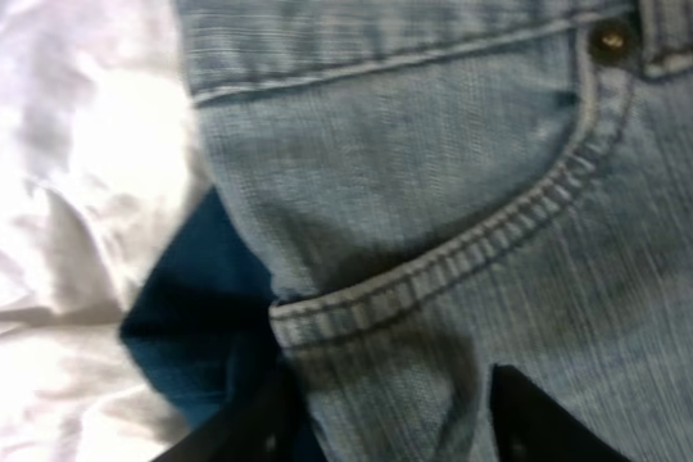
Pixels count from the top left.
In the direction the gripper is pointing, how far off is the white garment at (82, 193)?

2.5 centimeters

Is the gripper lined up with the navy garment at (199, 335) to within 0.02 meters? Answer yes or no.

No

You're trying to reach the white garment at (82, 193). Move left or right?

Left

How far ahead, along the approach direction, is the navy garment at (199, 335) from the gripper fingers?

0.5 centimeters

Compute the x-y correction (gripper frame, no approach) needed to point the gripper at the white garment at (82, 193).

Left: 7.9 centimeters / up: 3.7 centimeters

